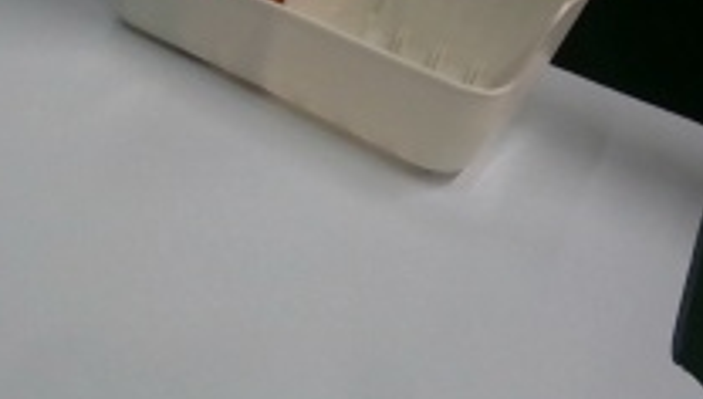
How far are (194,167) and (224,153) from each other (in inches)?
0.76

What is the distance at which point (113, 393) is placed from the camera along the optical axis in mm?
207

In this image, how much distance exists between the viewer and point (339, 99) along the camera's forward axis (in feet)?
1.153

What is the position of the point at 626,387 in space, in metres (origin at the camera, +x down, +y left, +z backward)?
(0.068, -0.098, -0.281)

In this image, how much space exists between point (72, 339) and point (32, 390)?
0.073 feet

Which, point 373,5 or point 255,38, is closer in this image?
point 255,38

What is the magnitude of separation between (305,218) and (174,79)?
116 mm

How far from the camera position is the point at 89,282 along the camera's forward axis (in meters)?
0.238

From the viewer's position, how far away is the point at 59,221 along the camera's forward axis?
10.11 inches

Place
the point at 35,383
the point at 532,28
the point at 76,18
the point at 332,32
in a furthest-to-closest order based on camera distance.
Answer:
the point at 532,28
the point at 76,18
the point at 332,32
the point at 35,383

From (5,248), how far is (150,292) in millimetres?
52

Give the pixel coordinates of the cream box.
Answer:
(349, 76)

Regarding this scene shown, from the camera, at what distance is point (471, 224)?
33.6 cm

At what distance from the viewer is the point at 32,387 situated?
7.84 inches

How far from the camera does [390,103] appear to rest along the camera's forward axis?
34.0cm

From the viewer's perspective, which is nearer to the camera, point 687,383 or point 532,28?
point 687,383

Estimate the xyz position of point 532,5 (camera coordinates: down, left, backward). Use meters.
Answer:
(-0.107, -0.098, -0.420)

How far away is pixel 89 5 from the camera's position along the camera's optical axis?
1.333 feet
